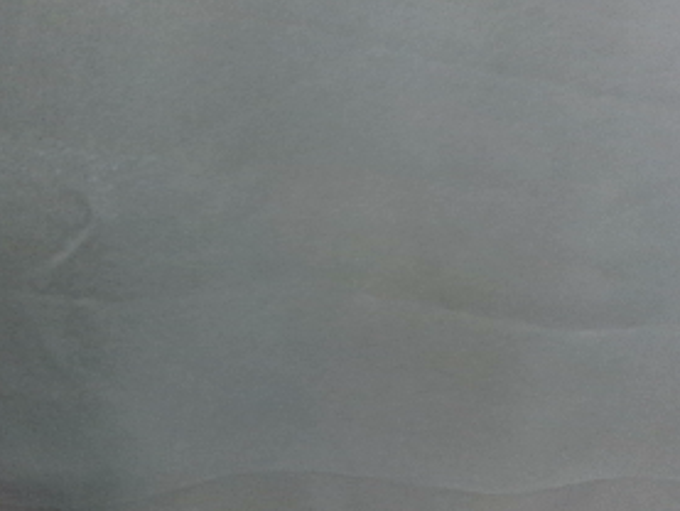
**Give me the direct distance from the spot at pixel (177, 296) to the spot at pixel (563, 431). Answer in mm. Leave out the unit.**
275

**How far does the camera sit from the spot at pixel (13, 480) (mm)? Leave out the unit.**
406

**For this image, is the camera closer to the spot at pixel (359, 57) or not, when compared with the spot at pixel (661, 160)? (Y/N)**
Y.

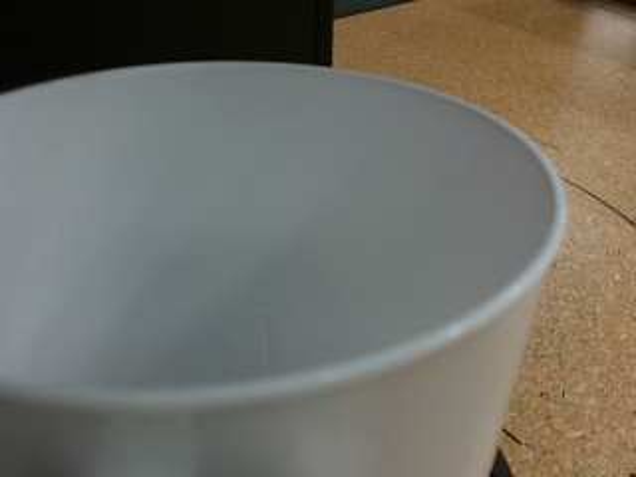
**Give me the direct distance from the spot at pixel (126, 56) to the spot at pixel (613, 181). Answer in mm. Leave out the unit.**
264

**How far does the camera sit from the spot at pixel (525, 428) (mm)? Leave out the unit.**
185

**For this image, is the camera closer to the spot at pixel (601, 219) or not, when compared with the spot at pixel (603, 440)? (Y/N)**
N.

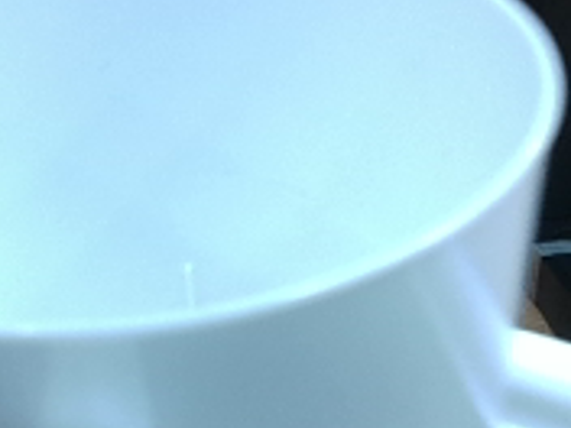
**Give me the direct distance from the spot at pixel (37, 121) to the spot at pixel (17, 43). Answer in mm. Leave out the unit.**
10

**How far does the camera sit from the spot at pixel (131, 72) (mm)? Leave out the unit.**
121

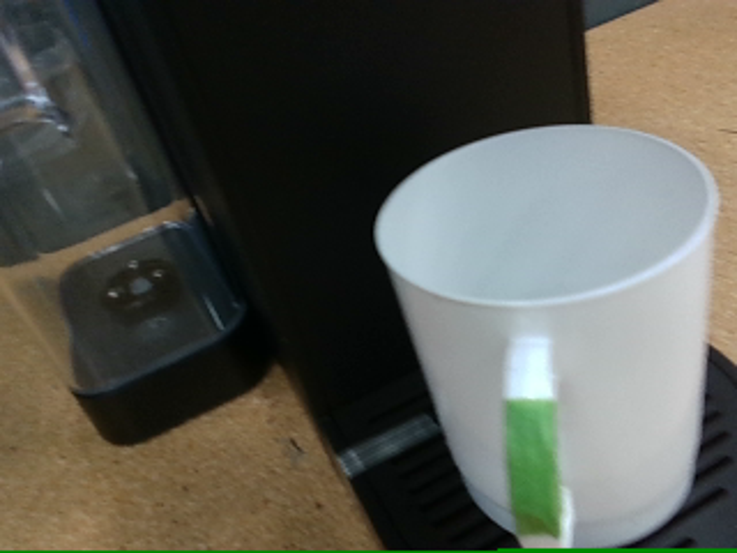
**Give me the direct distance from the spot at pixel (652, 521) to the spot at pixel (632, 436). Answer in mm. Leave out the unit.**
36

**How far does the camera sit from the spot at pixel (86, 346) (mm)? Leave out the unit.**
267

